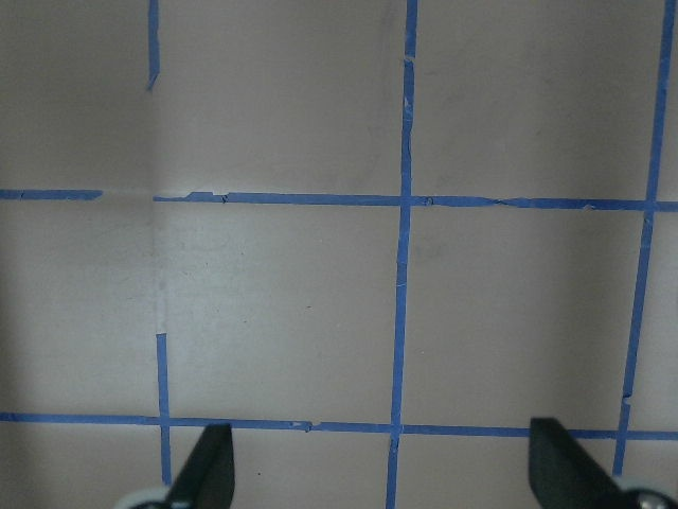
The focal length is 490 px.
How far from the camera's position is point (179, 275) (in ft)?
1.64

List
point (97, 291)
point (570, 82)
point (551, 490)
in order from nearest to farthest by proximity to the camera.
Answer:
point (551, 490) → point (570, 82) → point (97, 291)

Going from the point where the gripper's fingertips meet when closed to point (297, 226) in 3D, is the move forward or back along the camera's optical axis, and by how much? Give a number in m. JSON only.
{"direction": "forward", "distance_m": 0.329}

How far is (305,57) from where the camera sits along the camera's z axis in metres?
0.46

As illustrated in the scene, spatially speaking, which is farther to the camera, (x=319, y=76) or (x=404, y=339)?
(x=404, y=339)

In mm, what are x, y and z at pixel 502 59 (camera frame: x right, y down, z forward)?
(148, -180, 460)

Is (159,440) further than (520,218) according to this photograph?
Yes

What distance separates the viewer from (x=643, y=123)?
46.6 cm

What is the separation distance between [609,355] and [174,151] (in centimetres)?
48.5

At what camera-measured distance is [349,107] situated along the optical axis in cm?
47.0

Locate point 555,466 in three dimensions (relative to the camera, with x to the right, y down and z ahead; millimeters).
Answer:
(55, 56, 127)

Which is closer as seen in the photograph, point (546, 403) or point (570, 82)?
point (570, 82)

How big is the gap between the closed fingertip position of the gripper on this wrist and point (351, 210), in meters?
0.34

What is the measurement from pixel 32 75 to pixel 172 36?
143 mm

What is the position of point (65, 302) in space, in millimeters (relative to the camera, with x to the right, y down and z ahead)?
(-290, 53, 506)

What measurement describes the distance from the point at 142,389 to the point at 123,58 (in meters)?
0.33

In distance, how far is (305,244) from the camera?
49.1 centimetres

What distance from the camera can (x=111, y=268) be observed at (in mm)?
499

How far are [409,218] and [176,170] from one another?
0.23 metres

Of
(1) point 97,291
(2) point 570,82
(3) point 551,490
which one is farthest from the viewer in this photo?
(1) point 97,291

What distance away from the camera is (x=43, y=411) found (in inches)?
20.66

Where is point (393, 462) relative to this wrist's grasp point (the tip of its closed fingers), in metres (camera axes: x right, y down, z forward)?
(0.041, 0.167, 0.365)

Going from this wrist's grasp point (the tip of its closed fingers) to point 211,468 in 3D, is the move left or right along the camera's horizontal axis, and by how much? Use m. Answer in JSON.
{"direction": "left", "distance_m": 0.044}

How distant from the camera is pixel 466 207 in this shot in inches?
18.97

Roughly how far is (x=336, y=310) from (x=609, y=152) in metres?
0.31

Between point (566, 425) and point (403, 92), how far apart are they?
382 millimetres

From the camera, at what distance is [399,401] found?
1.687 ft
